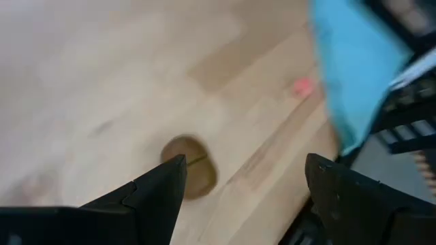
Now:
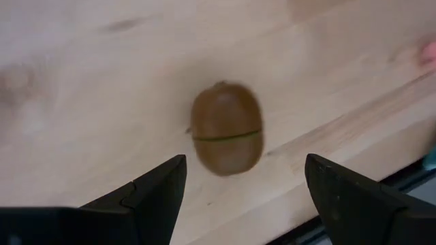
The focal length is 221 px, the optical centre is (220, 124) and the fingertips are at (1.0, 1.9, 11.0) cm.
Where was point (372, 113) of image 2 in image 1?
[285, 132]
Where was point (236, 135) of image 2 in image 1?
[189, 163]
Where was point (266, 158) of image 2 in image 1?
[230, 184]
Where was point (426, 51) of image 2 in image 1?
[294, 88]
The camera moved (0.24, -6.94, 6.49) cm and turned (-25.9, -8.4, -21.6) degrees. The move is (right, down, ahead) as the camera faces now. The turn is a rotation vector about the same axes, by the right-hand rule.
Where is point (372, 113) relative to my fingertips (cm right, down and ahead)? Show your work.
Same point in image 1: (285, 132)
Lens distortion: small
With the camera's turn undone = (285, 132) rotated by (25.9, 8.4, 21.6) degrees = (339, 61)
Disparity in y = 61 - 113 = -52 px
Pixels from centre = 61 - 124 = -63 px
Depth = (focal length * move down - pixels from centre * move ahead) / disparity = (221 * (-6.94) - (-63) * 6.49) / (-52) = (-1533.74 - (-408.87)) / (-52) = -1124.87 / (-52) = 21.6 cm
Right of the camera ≈ 15.1 cm
Down from the camera ≈ -1.1 cm
From the fingertips = (right, down, depth) - fingertips = (15.1, -1.1, 21.6) - (1.0, 1.9, 11.0) = (14.1, -3.0, 10.6) cm
Would closing now pinch that exact spot? no
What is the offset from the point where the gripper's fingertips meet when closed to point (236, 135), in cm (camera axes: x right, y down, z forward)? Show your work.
Same point in image 1: (189, 163)
Lens distortion: small
With the camera's turn undone = (189, 163) rotated by (25.9, 8.4, 21.6) degrees = (228, 55)
Disparity in y = 55 - 135 = -80 px
Pixels from centre = 55 - 124 = -69 px
Depth = (focal length * move down - pixels from centre * move ahead) / disparity = (221 * (-6.94) - (-69) * 6.49) / (-80) = (-1533.74 - (-447.81)) / (-80) = -1085.93 / (-80) = 13.6 cm
Right of the camera = (x - centre x) * depth / focal length = (236 - 220) * 13.6 / 221 = 1.0 cm
Down from the camera = (y - centre y) * depth / focal length = (135 - 124) * 13.6 / 221 = 0.7 cm
From the fingertips = (right, down, depth) - fingertips = (1.0, 0.7, 13.6) - (1.0, 1.9, 11.0) = (0.0, -1.2, 2.6) cm
Would closing now pinch that exact spot? no
